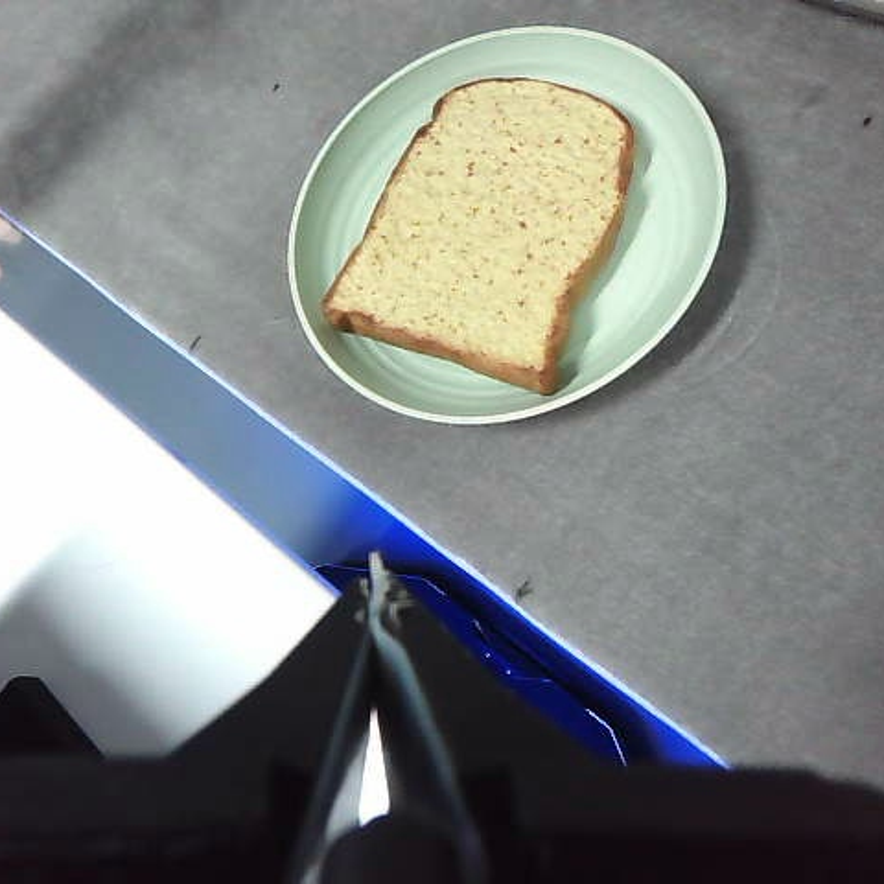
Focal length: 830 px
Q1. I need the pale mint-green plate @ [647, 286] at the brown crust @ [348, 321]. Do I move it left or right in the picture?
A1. left

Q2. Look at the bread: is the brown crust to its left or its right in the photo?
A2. left

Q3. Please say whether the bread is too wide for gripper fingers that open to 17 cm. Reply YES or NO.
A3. NO

